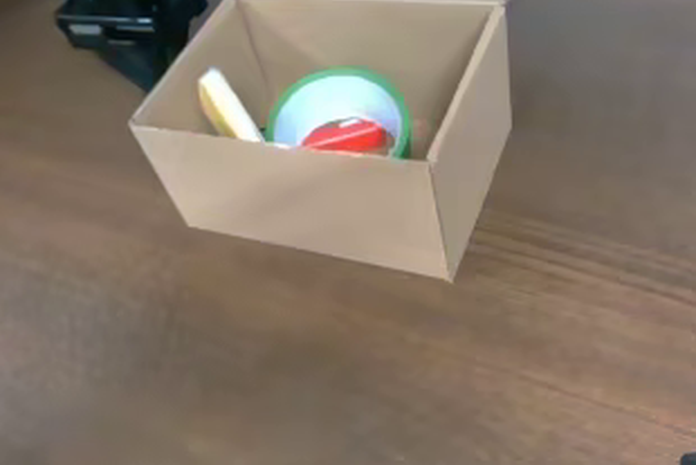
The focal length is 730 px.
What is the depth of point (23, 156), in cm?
61.2
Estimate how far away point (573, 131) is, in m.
0.485
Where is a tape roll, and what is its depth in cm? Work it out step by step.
Location: (344, 93)
Edges: (277, 101), (409, 115)
Apparent span = √((409 - 277)² + (115 - 101)²) = 133 px
Real span ≈ 8.5 cm
Distance from the camera = focal length · real span / apparent span = 730 · 8.5 / 133 = 46.7 cm
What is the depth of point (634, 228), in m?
0.424
